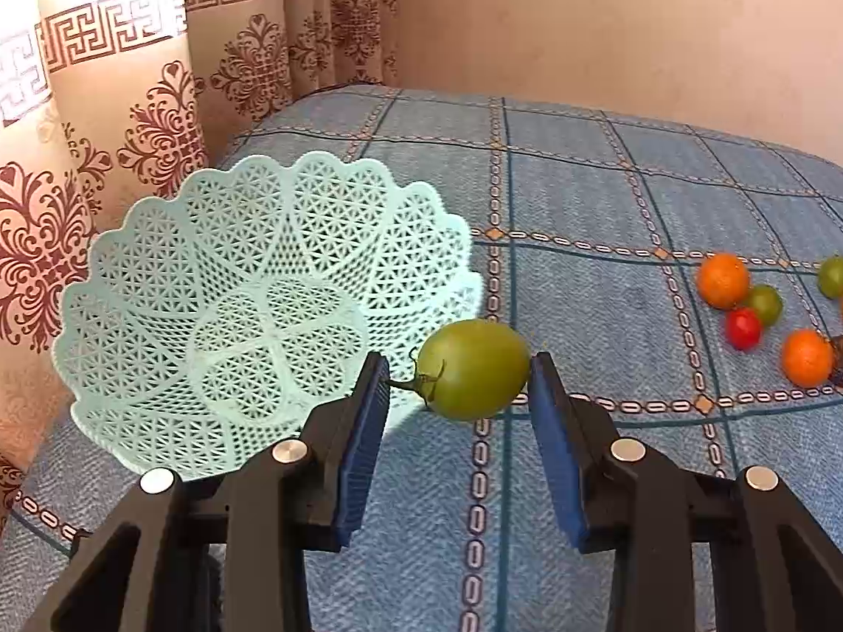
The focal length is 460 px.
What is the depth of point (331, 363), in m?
0.222
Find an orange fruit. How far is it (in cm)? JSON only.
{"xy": [724, 279], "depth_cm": 26.2}
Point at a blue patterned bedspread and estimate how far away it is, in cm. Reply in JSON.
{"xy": [458, 613], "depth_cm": 13.5}
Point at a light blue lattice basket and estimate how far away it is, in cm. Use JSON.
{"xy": [237, 303], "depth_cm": 24.7}
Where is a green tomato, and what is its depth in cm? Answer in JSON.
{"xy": [470, 369], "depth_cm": 10.9}
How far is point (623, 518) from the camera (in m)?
0.063
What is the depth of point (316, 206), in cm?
28.1
